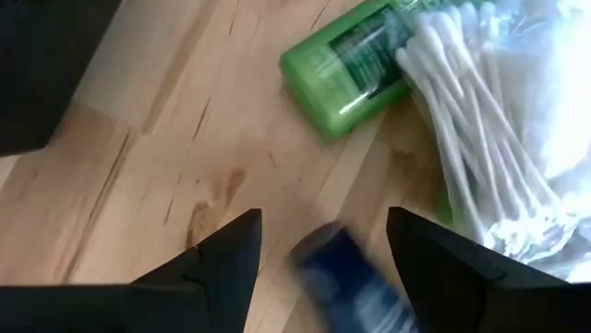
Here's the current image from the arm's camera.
the green bottle left-right offset from the jaws (mm) = right by 5
Vertical TCP aim correction toward the green bottle (wrist cam) = up
fingers to the green bottle forward along the approach axis (mm) = 18
